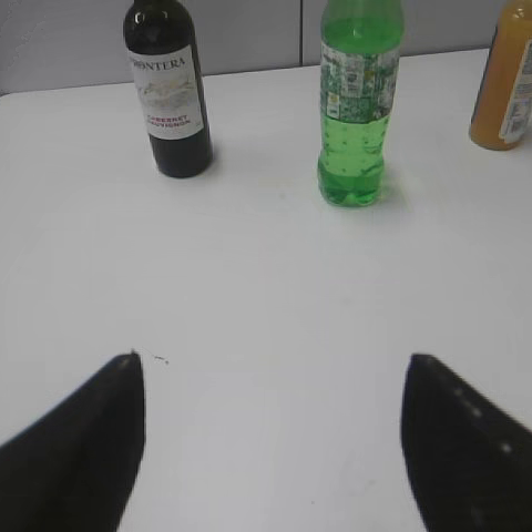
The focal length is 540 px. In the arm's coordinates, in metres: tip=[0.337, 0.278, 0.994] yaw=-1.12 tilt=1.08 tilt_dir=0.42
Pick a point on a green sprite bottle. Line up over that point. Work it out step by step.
Green sprite bottle: at (362, 30)
Where the gripper would land: below the image
Offset right in the image ~ 0.066 m
Offset up in the image ~ 0.298 m
Image right, in the arm's axes = (cos(yaw), sin(yaw)) = (cos(-1.12), sin(-1.12)) = (0.436, -0.900)
Image up, in the arm's axes = (-sin(yaw), cos(yaw)) = (0.900, 0.436)
Move = offset right * image right + offset up * image up = 0.066 * (0.436, -0.900) + 0.298 * (0.900, 0.436) = (0.297, 0.071) m
Target = tip + move = (0.337, 0.278) + (0.297, 0.071) = (0.634, 0.349) m
Distance to move = sqrt(0.297**2 + 0.071**2) = 0.305 m
Lined up before the move (within 0.02 m)? 0.305 >= 0.02, so no
